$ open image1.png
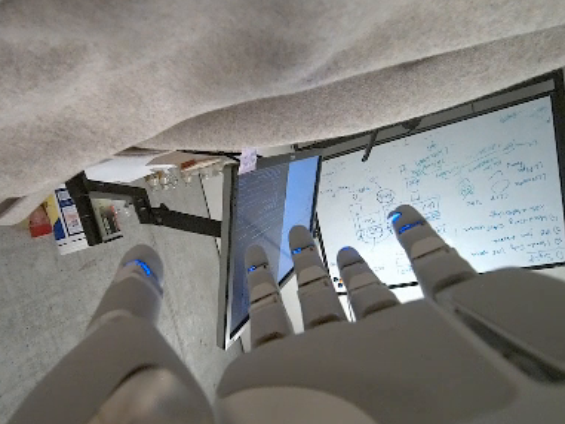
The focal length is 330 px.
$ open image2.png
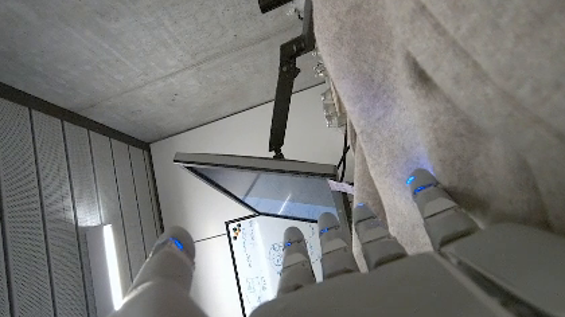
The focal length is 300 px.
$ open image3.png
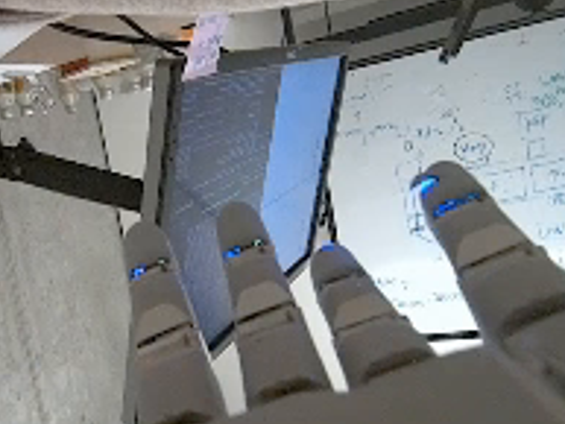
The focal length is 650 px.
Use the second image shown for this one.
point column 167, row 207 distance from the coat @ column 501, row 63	2606 mm
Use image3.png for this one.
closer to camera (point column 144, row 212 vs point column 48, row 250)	point column 144, row 212
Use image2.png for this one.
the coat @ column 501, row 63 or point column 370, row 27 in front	the coat @ column 501, row 63
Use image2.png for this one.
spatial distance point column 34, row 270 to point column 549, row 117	1832 mm
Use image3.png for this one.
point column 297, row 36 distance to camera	2231 mm
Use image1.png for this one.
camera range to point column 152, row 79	229 mm
